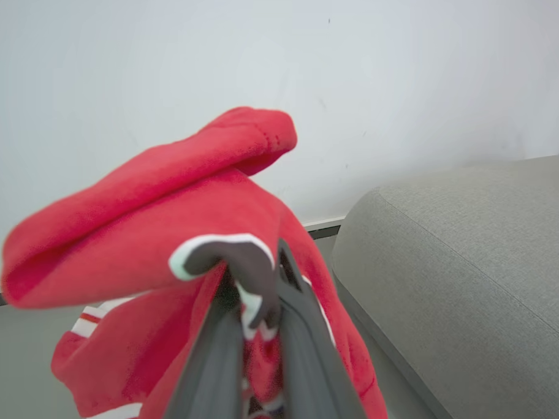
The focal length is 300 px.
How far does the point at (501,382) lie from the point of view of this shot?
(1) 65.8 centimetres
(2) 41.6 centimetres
2

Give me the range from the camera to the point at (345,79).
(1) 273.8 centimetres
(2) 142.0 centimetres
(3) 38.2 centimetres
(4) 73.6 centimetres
4

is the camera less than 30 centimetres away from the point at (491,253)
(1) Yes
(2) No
2

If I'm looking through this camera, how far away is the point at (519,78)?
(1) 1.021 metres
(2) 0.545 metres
1

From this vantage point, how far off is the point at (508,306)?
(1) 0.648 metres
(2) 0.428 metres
2

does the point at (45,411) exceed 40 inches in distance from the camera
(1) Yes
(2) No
2

